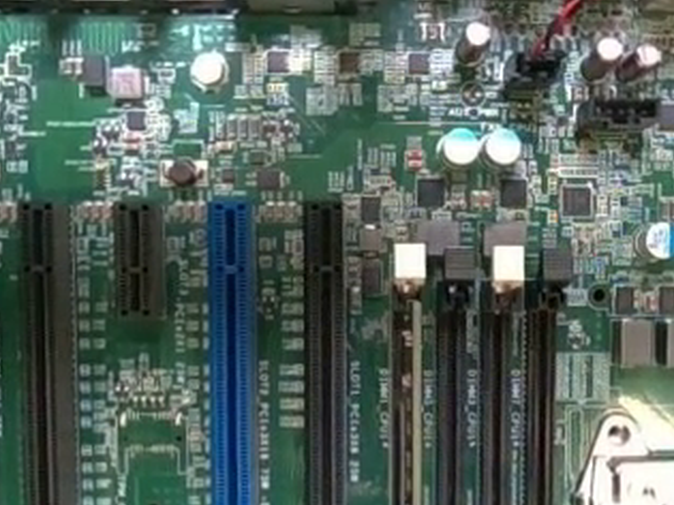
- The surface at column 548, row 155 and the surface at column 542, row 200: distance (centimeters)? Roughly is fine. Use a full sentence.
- The distance of the surface at column 548, row 155 from the surface at column 542, row 200 is about 1 centimeter.
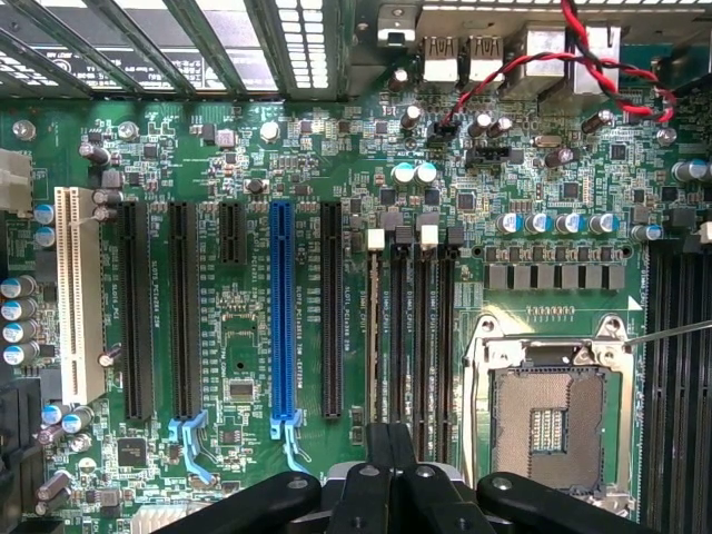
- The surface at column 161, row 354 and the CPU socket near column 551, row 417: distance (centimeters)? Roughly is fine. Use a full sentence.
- The distance of the surface at column 161, row 354 from the CPU socket near column 551, row 417 is about 17 centimeters.
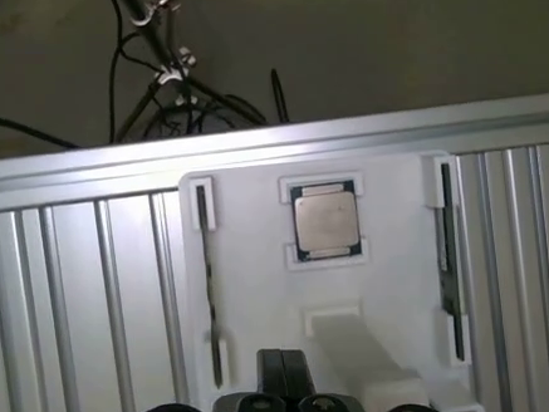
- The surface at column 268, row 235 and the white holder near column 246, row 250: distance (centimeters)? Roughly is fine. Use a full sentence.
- The distance of the surface at column 268, row 235 from the white holder near column 246, row 250 is about 2 centimeters.
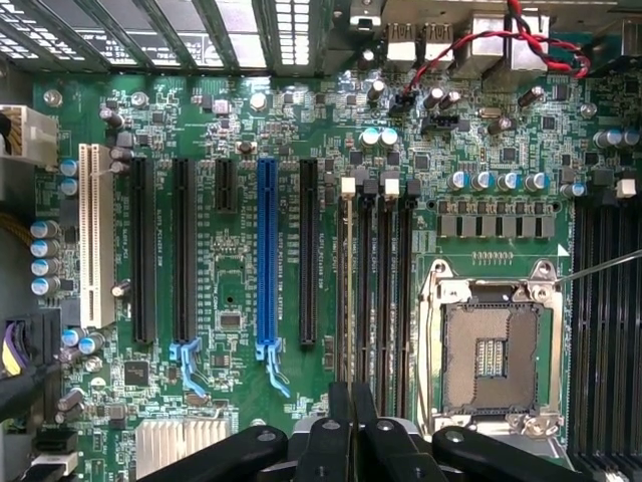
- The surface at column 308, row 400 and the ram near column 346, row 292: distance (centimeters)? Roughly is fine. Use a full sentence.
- The distance of the surface at column 308, row 400 from the ram near column 346, row 292 is about 6 centimeters.
